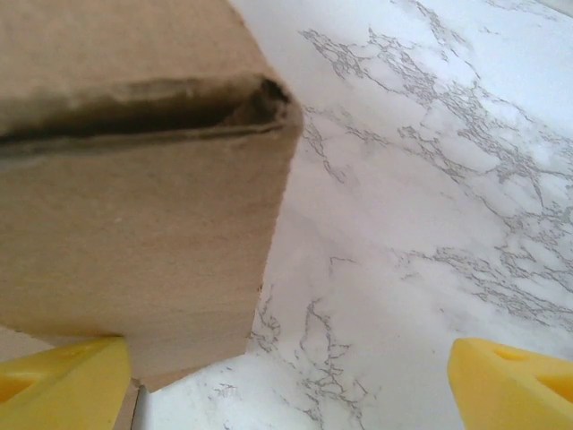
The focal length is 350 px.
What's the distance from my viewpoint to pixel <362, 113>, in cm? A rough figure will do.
Maybe 25 centimeters.
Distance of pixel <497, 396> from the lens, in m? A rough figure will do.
That's 0.07 meters.
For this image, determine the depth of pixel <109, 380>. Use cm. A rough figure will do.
9 centimeters from the camera.
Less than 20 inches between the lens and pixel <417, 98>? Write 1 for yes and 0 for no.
1
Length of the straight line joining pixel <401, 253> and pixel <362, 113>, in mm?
My estimate is 104 millimeters.
